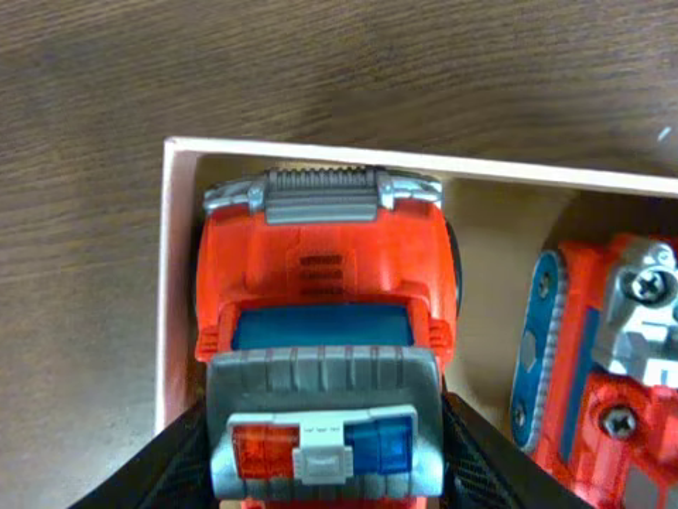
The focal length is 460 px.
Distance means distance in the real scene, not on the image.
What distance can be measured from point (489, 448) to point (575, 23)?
0.576ft

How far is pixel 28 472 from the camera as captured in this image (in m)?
0.24

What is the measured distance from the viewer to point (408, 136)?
0.19m

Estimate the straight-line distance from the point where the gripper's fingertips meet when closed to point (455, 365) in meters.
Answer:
0.12

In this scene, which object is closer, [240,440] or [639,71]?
[240,440]

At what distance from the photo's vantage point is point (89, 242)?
0.711ft

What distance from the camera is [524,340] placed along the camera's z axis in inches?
7.70

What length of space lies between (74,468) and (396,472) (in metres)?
0.24

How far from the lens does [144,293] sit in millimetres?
218

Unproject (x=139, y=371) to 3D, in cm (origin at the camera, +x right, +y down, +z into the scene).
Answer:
(-9.9, 5.8, 22.5)

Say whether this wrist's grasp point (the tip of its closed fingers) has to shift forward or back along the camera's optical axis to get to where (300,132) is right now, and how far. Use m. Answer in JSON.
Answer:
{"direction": "forward", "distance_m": 0.101}

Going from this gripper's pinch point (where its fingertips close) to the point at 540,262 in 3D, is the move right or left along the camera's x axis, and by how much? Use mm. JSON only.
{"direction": "right", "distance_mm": 84}

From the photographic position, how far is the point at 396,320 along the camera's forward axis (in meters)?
0.08

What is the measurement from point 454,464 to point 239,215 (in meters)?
0.06

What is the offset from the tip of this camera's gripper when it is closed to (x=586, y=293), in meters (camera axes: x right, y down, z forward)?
(0.087, -0.021, 0.062)

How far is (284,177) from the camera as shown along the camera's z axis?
95 mm

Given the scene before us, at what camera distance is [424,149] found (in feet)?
0.63

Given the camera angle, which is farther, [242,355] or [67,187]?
[67,187]

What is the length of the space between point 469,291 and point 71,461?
22.3 cm

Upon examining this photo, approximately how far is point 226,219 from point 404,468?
0.181 ft

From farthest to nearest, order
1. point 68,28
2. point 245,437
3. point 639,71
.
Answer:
1. point 68,28
2. point 639,71
3. point 245,437

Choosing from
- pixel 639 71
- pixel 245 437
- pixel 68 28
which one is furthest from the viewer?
pixel 68 28

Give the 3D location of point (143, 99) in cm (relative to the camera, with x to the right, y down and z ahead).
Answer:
(-8.7, -6.9, 20.3)

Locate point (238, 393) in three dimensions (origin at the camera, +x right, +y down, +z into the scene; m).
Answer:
(-0.016, 0.022, 0.071)

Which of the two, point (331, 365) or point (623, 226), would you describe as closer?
point (331, 365)

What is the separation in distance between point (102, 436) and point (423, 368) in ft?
0.74

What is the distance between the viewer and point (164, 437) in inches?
2.85
